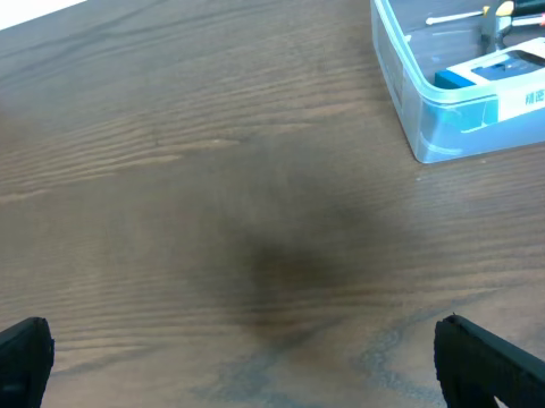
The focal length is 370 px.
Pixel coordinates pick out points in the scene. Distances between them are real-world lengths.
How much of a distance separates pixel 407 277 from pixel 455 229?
0.177 feet

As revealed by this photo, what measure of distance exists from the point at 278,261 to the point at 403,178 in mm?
126

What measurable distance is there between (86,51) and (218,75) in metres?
0.220

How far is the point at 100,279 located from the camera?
331 mm

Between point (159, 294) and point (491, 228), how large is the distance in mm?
270

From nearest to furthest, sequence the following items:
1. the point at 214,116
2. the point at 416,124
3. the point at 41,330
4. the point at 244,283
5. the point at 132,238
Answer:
the point at 41,330, the point at 416,124, the point at 244,283, the point at 132,238, the point at 214,116

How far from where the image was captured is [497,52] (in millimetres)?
323

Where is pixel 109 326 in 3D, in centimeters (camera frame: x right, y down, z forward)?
(-14.0, 10.6, 30.9)

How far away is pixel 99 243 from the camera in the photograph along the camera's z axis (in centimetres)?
35.0

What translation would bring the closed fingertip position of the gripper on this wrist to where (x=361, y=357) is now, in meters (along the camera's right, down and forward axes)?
(0.068, 0.075, 0.167)

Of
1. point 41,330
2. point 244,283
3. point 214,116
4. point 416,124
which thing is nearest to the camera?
point 41,330

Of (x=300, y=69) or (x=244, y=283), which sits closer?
(x=244, y=283)

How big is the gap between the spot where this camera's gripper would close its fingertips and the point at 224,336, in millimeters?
207

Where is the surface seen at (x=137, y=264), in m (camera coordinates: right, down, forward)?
(-0.123, 0.056, 0.331)

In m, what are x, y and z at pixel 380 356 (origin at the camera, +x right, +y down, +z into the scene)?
(0.075, 0.106, 0.260)

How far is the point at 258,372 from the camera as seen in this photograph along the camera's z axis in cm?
27.1

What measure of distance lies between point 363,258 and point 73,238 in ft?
0.917

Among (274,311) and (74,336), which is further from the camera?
(74,336)

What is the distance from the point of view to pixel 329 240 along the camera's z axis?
1.001 ft

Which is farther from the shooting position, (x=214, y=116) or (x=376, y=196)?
(x=214, y=116)

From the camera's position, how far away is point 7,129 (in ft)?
1.502

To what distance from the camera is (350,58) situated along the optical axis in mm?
389

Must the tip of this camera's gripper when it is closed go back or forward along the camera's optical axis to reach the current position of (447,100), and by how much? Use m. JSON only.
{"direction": "forward", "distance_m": 0.135}

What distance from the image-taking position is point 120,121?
41.9 centimetres

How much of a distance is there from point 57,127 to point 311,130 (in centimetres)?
31.4

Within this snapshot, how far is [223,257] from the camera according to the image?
317mm

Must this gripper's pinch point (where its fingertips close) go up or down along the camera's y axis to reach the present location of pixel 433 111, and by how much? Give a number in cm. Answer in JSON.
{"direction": "up", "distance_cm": 9.4}
